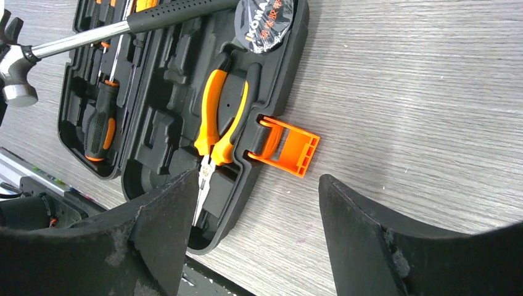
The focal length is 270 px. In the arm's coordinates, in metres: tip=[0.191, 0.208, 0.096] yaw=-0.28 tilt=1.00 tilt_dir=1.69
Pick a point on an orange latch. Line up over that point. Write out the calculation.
Orange latch: at (300, 145)
Spot straight below the gripper: (306, 170)
Gap right in the image: about -0.006 m
Gap up in the image: about 0.020 m
Image right, in the arm's axes = (cos(yaw), sin(yaw)) = (cos(-0.28), sin(-0.28)) = (0.961, -0.276)
Image up, in the arm's axes = (-sin(yaw), cos(yaw)) = (0.276, 0.961)
Move = gap right * image right + gap up * image up = -0.006 * (0.961, -0.276) + 0.020 * (0.276, 0.961) = (0.000, 0.021) m
Target = tip + move = (0.191, 0.208) + (0.000, 0.021) = (0.191, 0.229) m
Distance to move = sqrt(0.000^2 + 0.021^2) = 0.021 m
Lined up before moving (within 0.02 m)? 0.021 >= 0.02, so no
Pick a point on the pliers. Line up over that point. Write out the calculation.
Pliers: at (214, 147)
Spot straight below the gripper: (306, 170)
Gap right in the image: about -0.077 m
Gap up in the image: about 0.018 m
Image right, in the arm's axes = (cos(yaw), sin(yaw)) = (cos(-0.28), sin(-0.28)) = (0.961, -0.276)
Image up, in the arm's axes = (-sin(yaw), cos(yaw)) = (0.276, 0.961)
Move = gap right * image right + gap up * image up = -0.077 * (0.961, -0.276) + 0.018 * (0.276, 0.961) = (-0.069, 0.039) m
Target = tip + move = (0.191, 0.208) + (-0.069, 0.039) = (0.122, 0.247) m
Distance to move = sqrt((-0.069)^2 + 0.039^2) = 0.079 m
Lined up before moving (within 0.02 m)? 0.079 >= 0.02, so no
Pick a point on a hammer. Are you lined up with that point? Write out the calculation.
Hammer: at (20, 57)
Spot straight below the gripper: (306, 170)
Gap right in the image: about -0.207 m
Gap up in the image: about 0.091 m
Image right, in the arm's axes = (cos(yaw), sin(yaw)) = (cos(-0.28), sin(-0.28)) = (0.961, -0.276)
Image up, in the arm's axes = (-sin(yaw), cos(yaw)) = (0.276, 0.961)
Move = gap right * image right + gap up * image up = -0.207 * (0.961, -0.276) + 0.091 * (0.276, 0.961) = (-0.174, 0.145) m
Target = tip + move = (0.191, 0.208) + (-0.174, 0.145) = (0.017, 0.353) m
Distance to move = sqrt((-0.174)^2 + 0.145^2) = 0.226 m
Lined up (within 0.02 m)? 0.226 >= 0.02, so no
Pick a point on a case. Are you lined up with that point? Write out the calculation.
Case: at (166, 58)
Spot straight below the gripper: (306, 170)
Gap right in the image: about -0.140 m
Gap up in the image: about 0.106 m
Image right, in the arm's axes = (cos(yaw), sin(yaw)) = (cos(-0.28), sin(-0.28)) = (0.961, -0.276)
Image up, in the arm's axes = (-sin(yaw), cos(yaw)) = (0.276, 0.961)
Move = gap right * image right + gap up * image up = -0.140 * (0.961, -0.276) + 0.106 * (0.276, 0.961) = (-0.105, 0.141) m
Target = tip + move = (0.191, 0.208) + (-0.105, 0.141) = (0.086, 0.349) m
Distance to move = sqrt((-0.105)^2 + 0.141^2) = 0.176 m
Lined up (within 0.02 m)? 0.176 >= 0.02, so no
